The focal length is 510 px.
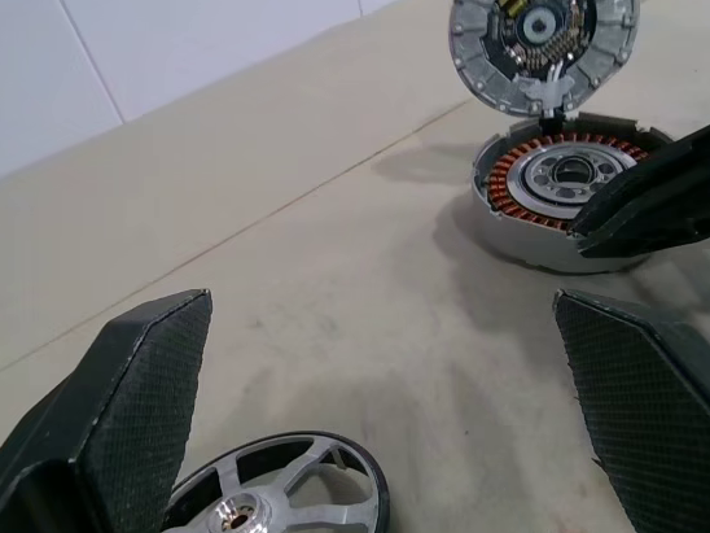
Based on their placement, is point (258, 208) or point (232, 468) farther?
point (258, 208)

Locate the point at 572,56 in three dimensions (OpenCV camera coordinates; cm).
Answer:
(9.9, -9.6, 23.3)

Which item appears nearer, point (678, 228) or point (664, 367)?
point (664, 367)

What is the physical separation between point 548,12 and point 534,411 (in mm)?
171

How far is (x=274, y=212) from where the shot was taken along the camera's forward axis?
13.50 inches

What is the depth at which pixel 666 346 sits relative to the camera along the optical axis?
0.234ft

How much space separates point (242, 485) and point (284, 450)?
0.057 feet

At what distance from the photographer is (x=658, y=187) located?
0.614ft

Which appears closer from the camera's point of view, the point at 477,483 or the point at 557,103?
the point at 477,483

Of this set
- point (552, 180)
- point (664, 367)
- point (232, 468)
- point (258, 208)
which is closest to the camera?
point (664, 367)

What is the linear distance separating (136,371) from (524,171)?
224 mm

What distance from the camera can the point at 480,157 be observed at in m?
0.26

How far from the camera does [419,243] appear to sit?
0.924 feet

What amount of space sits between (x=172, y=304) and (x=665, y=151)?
187 mm

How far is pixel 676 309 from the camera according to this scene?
20.9 centimetres

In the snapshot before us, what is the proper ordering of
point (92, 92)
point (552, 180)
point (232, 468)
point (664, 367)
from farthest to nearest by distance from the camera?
point (92, 92) > point (552, 180) > point (232, 468) > point (664, 367)

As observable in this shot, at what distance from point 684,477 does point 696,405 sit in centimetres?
1.0

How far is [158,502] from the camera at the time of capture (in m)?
0.07

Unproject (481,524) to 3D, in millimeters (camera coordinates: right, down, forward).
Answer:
(39, 81, 160)

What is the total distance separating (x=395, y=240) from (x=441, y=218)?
30mm

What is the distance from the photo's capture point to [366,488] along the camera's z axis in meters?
0.17

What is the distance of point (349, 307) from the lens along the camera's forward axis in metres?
0.25

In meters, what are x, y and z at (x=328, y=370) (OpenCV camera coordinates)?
(-0.012, 0.046, 0.226)
